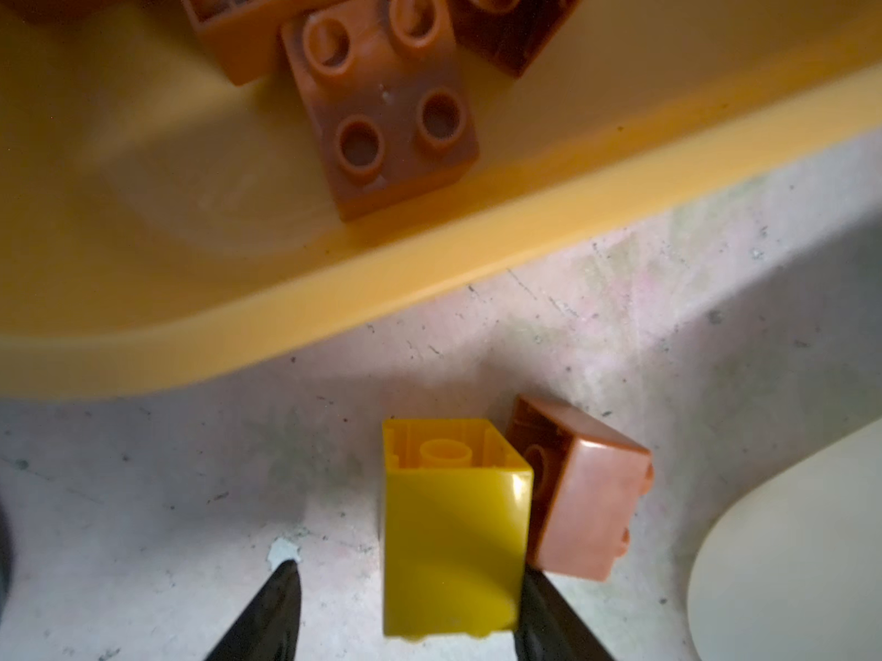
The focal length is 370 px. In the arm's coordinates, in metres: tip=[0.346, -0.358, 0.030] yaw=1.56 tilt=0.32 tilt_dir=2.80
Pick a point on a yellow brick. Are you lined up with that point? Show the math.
Yellow brick: pixel (451, 532)
Going straight down, the gripper lands at: (402, 570)
Gap right in the image ≈ 0.009 m
Gap up in the image ≈ 0.017 m
Image right, in the arm's axes = (cos(yaw), sin(yaw)) = (cos(1.56), sin(1.56)) = (0.011, 1.000)
Image up, in the arm's axes = (-sin(yaw), cos(yaw)) = (-1.000, 0.011)
Move = gap right · image right + gap up · image up = 0.009 · (0.011, 1.000) + 0.017 · (-1.000, 0.011) = (-0.017, 0.009) m
Target = tip + move = (0.346, -0.358) + (-0.017, 0.009) = (0.329, -0.349) m
Length of the move = √((-0.017)² + 0.009²) = 0.019 m
Lined up (within 0.02 m)? 0.019 < 0.02, so yes
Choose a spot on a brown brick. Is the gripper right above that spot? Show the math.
Brown brick: pixel (586, 492)
Going straight down, the gripper lands at: (402, 570)
Gap right in the image ≈ 0.040 m
Gap up in the image ≈ 0.024 m
Image right, in the arm's axes = (cos(yaw), sin(yaw)) = (cos(1.56), sin(1.56)) = (0.011, 1.000)
Image up, in the arm's axes = (-sin(yaw), cos(yaw)) = (-1.000, 0.011)
Move = gap right · image right + gap up · image up = 0.040 · (0.011, 1.000) + 0.024 · (-1.000, 0.011) = (-0.024, 0.040) m
Target = tip + move = (0.346, -0.358) + (-0.024, 0.040) = (0.322, -0.318) m
Length of the move = √((-0.024)² + 0.040²) = 0.047 m
Lined up (within 0.02 m)? 0.047 ≥ 0.02, so no
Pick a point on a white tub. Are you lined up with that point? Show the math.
White tub: pixel (833, 542)
Going straight down, the gripper lands at: (402, 570)
Gap right in the image ≈ 0.111 m
Gap up in the image ≈ 0.005 m
Image right, in the arm's axes = (cos(yaw), sin(yaw)) = (cos(1.56), sin(1.56)) = (0.011, 1.000)
Image up, in the arm's axes = (-sin(yaw), cos(yaw)) = (-1.000, 0.011)
Move = gap right · image right + gap up · image up = 0.111 · (0.011, 1.000) + 0.005 · (-1.000, 0.011) = (-0.004, 0.111) m
Target = tip + move = (0.346, -0.358) + (-0.004, 0.111) = (0.342, -0.247) m
Length of the move = √((-0.004)² + 0.111²) = 0.111 m
Lined up (within 0.02 m)? 0.111 ≥ 0.02, so no
